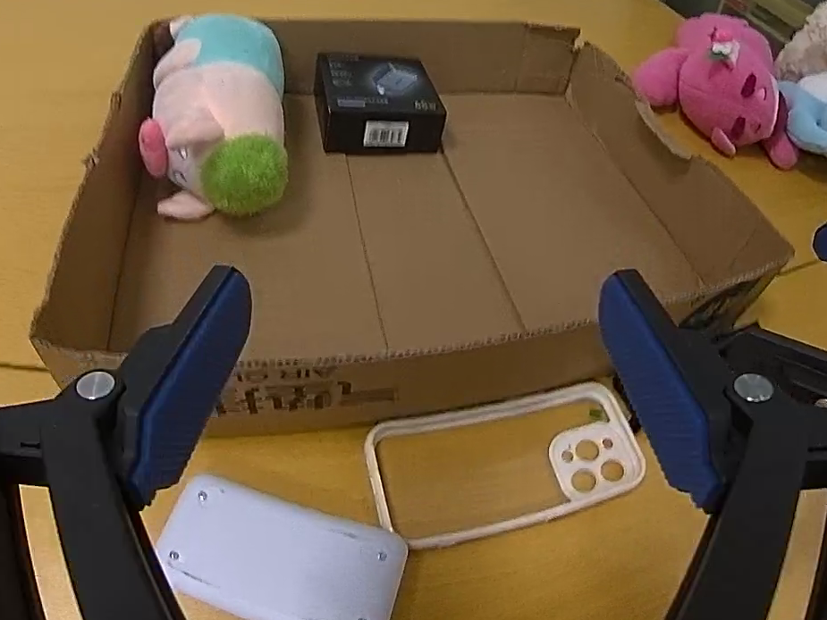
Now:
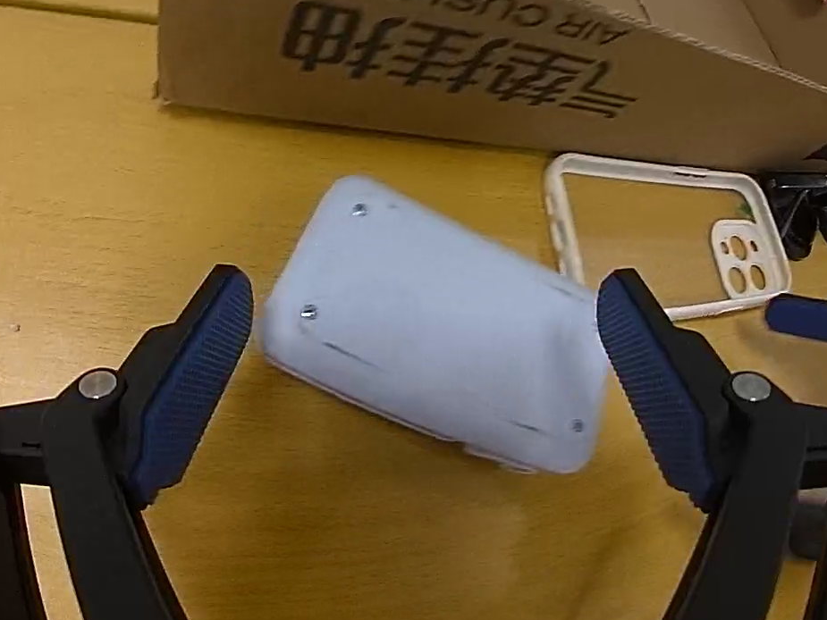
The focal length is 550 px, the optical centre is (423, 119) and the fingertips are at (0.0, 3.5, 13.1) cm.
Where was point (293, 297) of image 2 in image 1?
[164, 547]
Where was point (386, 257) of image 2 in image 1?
[224, 526]
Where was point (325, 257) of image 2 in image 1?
[182, 530]
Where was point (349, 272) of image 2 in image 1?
[198, 535]
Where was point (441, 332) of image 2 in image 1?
[256, 568]
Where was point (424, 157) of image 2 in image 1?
[267, 448]
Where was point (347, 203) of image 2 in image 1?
[195, 494]
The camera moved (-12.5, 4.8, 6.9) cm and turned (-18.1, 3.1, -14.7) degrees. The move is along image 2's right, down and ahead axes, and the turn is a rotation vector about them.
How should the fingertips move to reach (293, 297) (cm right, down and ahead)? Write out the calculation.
Match in image 1: (164, 547)
Lens distortion: too large to triangulate
Estimated depth ≈ 13.4 cm
Right of the camera ≈ -3.3 cm
Down from the camera ≈ 4.6 cm
From the fingertips = (right, down, depth) − fingertips = (-3.3, 4.6, 13.4) − (0.0, 3.5, 13.1) = (-3.3, 1.1, 0.3) cm
Between the fingers? maybe
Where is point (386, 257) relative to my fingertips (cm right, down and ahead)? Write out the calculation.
Match in image 1: (224, 526)
Lens distortion: too large to triangulate
Estimated depth ≈ 14.9 cm
Right of the camera = (x − centre x) × depth / focal length = (386 − 423) × 14.9 / 550 = -1.0 cm
Down from the camera = (y − centre y) × depth / focal length = (257 − 119) × 14.9 / 550 = 3.7 cm
From the fingertips = (right, down, depth) − fingertips = (-1.0, 3.7, 14.9) − (0.0, 3.5, 13.1) = (-1.0, 0.2, 1.8) cm
Between the fingers? no
